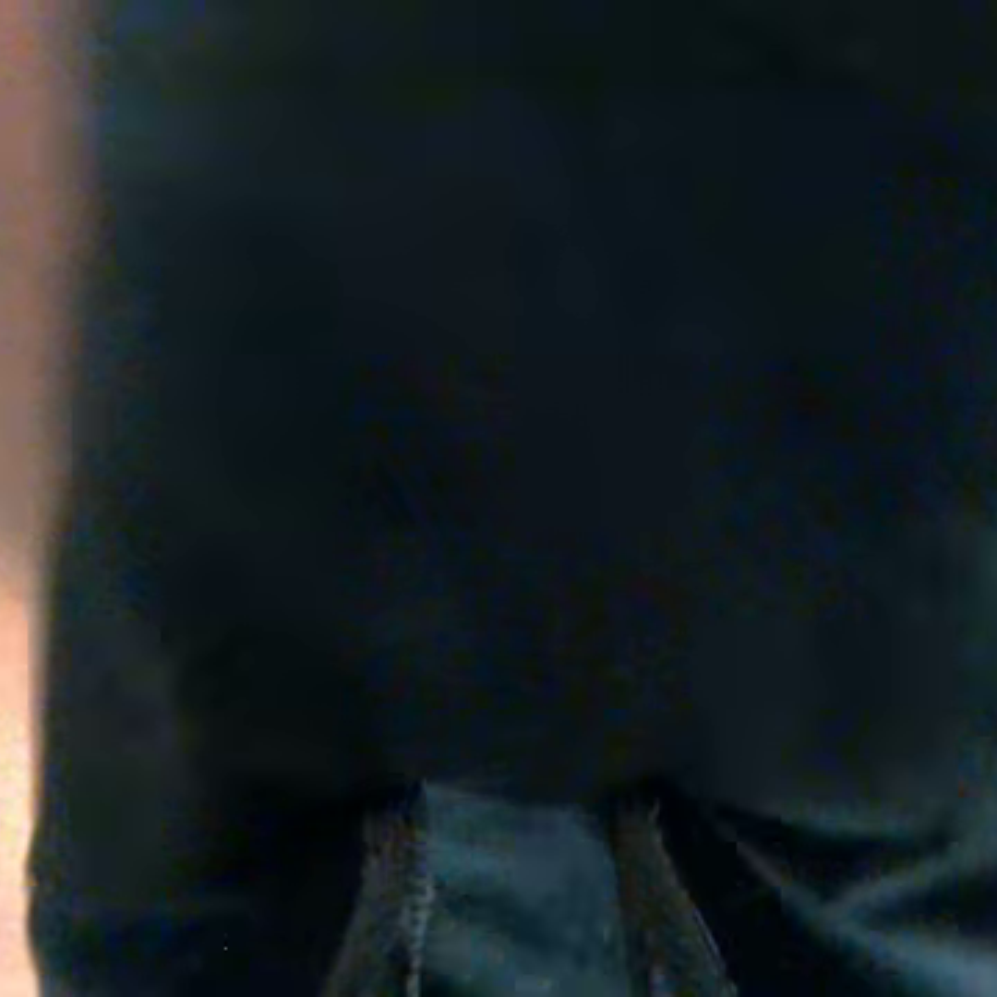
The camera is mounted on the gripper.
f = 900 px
Say whether the black garment @ x=740, y=411 is left of the gripper. -> Nope.
